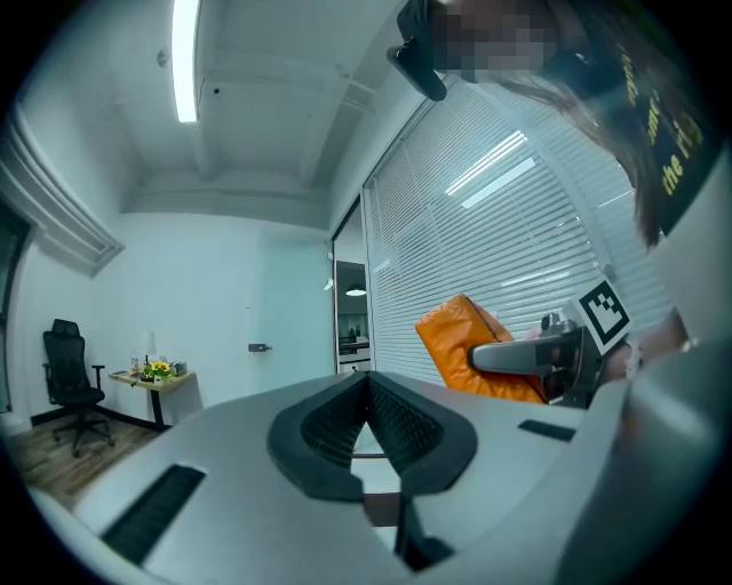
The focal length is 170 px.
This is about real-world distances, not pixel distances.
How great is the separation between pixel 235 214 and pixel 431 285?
2.458m

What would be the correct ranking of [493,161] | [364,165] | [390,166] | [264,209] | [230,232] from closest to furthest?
[493,161]
[390,166]
[364,165]
[230,232]
[264,209]

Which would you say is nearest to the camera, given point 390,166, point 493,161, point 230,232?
point 493,161

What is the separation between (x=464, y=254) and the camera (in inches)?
23.36

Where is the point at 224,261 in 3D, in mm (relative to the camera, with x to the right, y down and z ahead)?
(-1590, -308, 1606)

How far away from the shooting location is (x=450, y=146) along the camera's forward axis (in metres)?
0.635

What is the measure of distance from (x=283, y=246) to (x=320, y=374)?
1550 millimetres

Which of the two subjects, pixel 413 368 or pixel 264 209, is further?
pixel 264 209

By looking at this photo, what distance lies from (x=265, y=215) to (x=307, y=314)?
1.449 m

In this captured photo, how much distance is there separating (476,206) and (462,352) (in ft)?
2.064

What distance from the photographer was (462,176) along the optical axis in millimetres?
592

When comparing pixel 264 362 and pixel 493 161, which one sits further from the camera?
pixel 264 362

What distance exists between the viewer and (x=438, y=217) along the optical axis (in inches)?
28.15

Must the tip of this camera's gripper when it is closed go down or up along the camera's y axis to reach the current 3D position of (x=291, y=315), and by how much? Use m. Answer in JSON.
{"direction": "down", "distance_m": 0.246}

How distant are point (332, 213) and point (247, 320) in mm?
1719

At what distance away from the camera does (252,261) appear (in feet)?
5.713

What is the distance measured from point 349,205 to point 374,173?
1.554 ft

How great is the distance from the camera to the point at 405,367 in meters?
0.825

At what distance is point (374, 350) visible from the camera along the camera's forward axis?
41.84 inches

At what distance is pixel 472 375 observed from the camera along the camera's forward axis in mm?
134

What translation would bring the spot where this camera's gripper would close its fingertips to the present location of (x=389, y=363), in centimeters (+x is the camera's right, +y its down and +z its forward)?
(12.3, 37.9, 82.3)

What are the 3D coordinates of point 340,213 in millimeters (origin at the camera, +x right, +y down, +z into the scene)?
(-306, -884, 1909)

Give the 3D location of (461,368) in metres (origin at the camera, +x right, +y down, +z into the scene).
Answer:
(0.091, 0.077, 0.145)

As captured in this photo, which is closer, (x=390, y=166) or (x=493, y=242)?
(x=493, y=242)

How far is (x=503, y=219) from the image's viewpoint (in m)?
0.454

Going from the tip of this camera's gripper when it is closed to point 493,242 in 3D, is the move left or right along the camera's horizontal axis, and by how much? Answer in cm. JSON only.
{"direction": "right", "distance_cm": 41.6}

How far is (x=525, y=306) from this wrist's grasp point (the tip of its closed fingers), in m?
0.526
